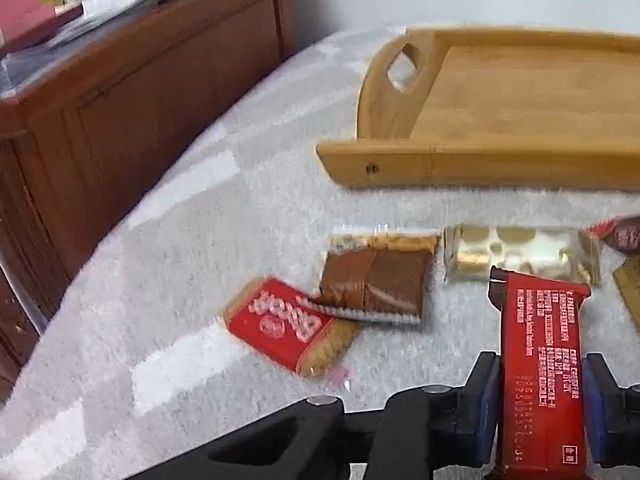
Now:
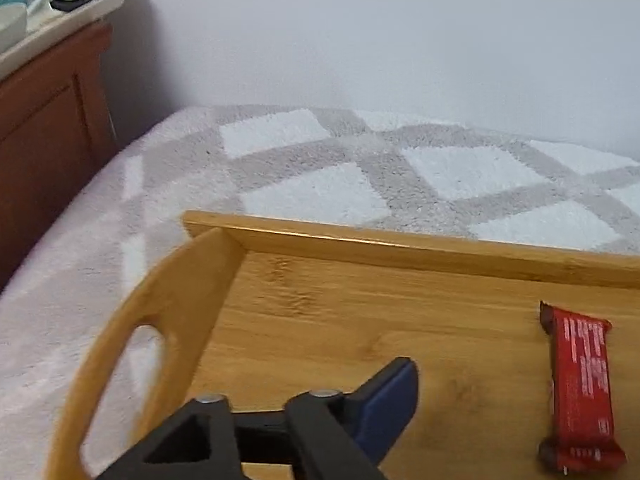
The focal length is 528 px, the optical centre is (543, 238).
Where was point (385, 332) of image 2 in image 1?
[546, 63]
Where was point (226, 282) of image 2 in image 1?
[443, 54]
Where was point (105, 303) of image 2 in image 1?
[348, 80]
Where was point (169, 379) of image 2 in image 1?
[425, 74]
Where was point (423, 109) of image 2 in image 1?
[527, 18]
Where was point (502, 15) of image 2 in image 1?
out of view
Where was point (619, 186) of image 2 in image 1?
out of view
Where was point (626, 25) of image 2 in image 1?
out of view
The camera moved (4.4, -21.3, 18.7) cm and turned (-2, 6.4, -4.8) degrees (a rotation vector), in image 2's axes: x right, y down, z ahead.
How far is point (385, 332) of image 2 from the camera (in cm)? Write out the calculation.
In image 1: (546, 63)
Lens distortion: too large to triangulate
Estimated depth ≈ 24.3 cm
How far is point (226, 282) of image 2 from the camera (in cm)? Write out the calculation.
In image 1: (443, 54)
Lens distortion: too large to triangulate
Estimated depth ≈ 24.2 cm
